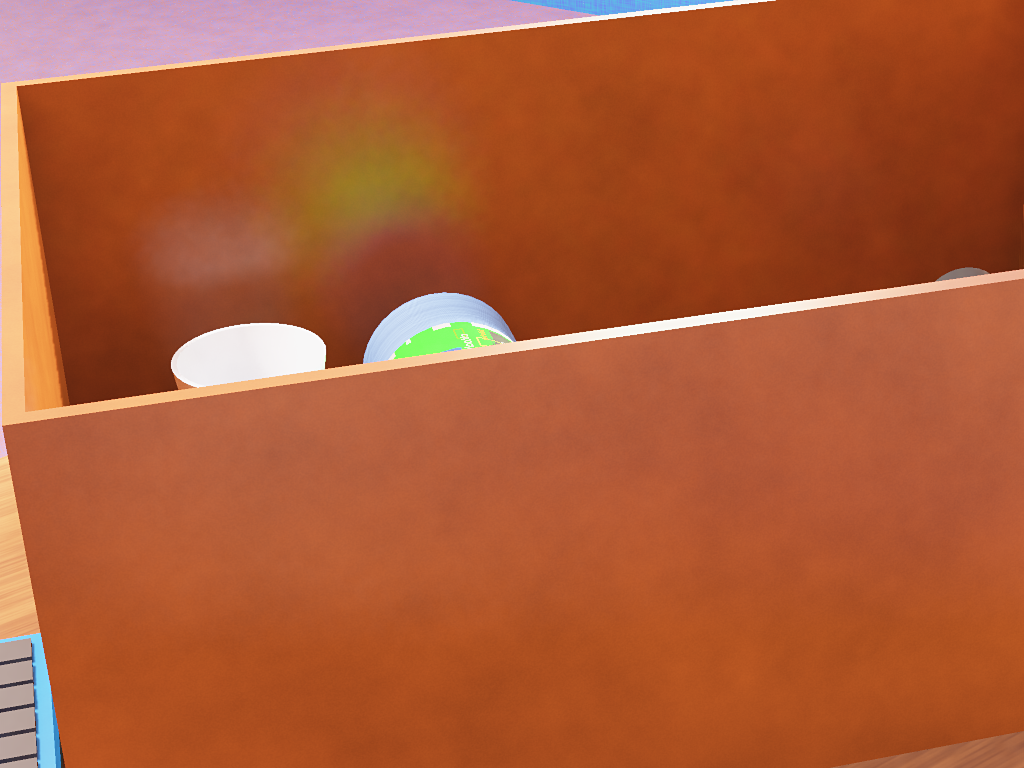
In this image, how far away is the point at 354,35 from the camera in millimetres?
4627

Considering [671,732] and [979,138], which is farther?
[979,138]

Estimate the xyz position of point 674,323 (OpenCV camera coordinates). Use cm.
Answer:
(6.1, -2.3, 73.7)

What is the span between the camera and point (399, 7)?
189.74 inches

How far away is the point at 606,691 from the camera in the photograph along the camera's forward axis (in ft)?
2.622

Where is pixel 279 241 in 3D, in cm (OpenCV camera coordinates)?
(-13.1, -8.0, 110.2)

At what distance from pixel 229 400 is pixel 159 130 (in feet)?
1.290

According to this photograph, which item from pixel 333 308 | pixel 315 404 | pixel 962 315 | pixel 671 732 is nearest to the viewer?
pixel 315 404

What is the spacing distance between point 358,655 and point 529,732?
0.276ft

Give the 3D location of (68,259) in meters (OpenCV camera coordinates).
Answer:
(-0.244, -0.068, 1.079)

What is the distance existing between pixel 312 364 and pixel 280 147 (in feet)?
0.398

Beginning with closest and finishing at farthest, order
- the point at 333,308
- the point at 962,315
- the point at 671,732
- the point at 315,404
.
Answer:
the point at 315,404
the point at 962,315
the point at 671,732
the point at 333,308

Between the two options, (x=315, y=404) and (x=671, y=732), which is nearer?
(x=315, y=404)

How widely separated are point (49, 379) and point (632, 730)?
32.1 centimetres

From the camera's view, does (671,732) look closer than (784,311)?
No

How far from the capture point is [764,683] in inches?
32.14

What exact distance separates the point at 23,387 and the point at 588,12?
409.9 cm

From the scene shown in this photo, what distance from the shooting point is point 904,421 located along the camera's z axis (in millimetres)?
775

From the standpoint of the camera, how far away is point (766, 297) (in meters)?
1.191

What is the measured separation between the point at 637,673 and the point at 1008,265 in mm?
530

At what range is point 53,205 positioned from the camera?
106.3 centimetres

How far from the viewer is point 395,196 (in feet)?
3.631

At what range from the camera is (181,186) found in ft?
3.528
